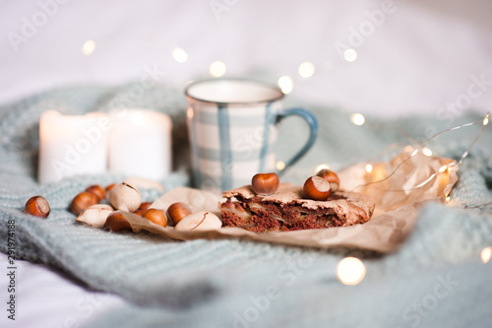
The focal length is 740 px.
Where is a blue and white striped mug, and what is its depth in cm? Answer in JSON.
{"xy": [237, 131], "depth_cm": 64.1}
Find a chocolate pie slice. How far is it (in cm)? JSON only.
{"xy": [292, 209], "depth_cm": 55.9}
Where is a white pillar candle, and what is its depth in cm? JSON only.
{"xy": [72, 145], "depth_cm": 66.0}
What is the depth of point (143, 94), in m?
0.78
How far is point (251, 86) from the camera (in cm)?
70.5
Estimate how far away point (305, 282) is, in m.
0.47
